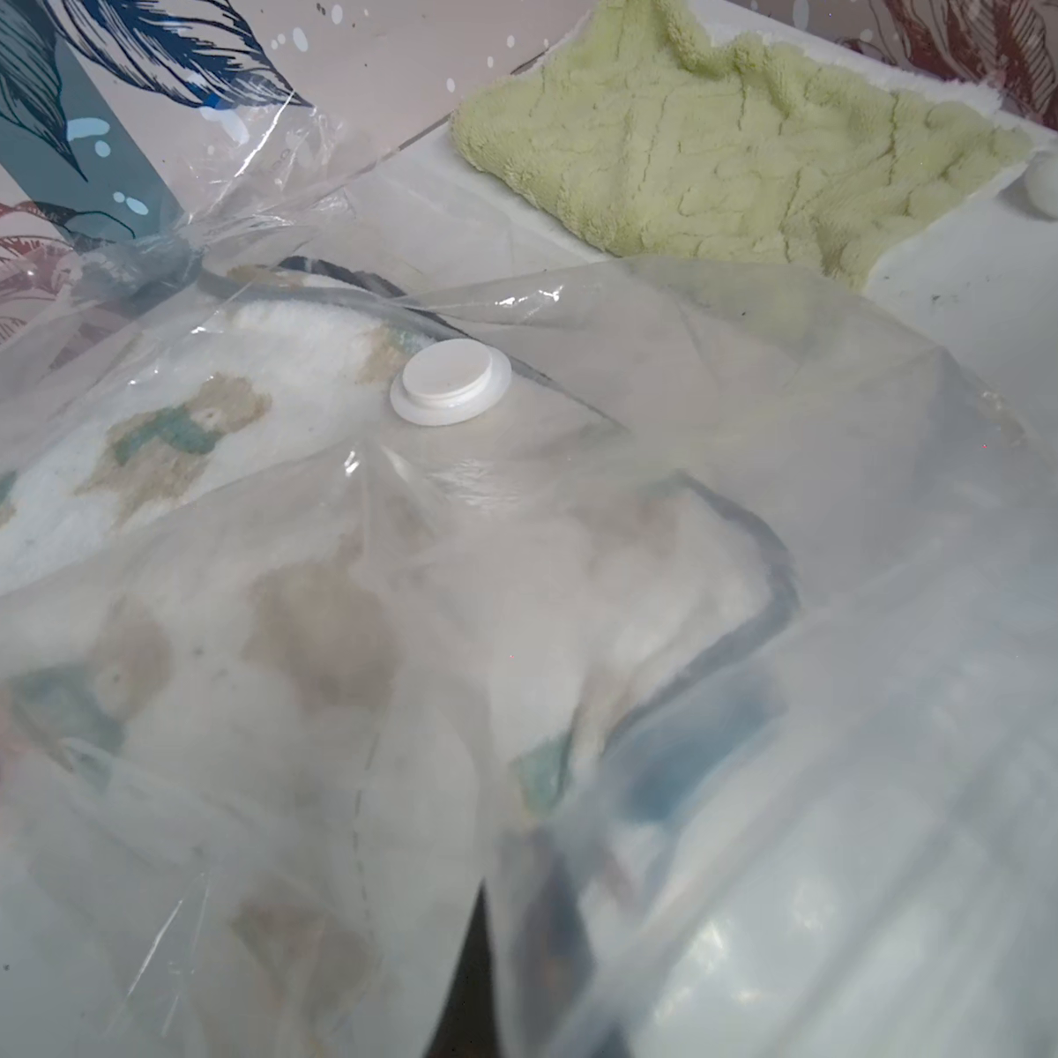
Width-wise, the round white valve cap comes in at 50 millimetres.
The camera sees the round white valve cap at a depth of 236 millimetres.
